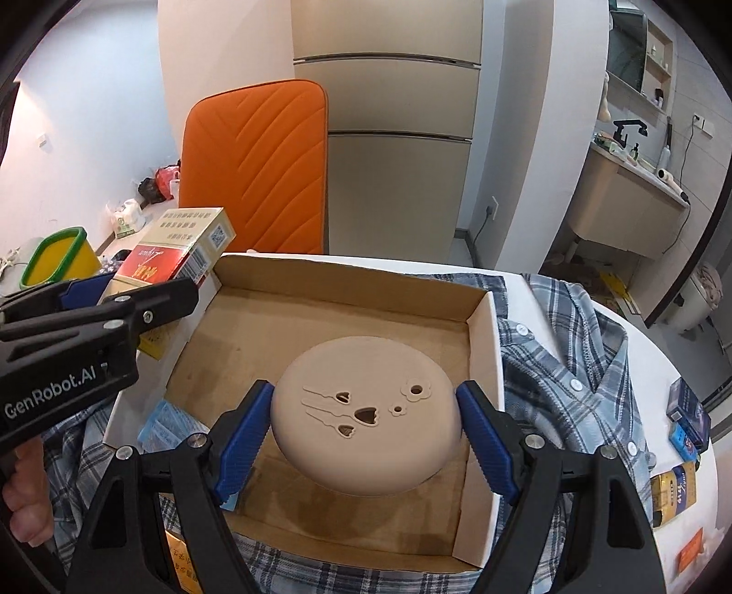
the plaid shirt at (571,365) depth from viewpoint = 19 centimetres
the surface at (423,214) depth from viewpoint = 90 centimetres
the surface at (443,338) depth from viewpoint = 21 centimetres
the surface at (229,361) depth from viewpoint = 20 centimetres
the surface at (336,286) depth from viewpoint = 22 centimetres
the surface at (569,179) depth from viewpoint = 76 centimetres
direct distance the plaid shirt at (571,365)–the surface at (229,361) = 28 centimetres
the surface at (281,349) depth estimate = 20 centimetres
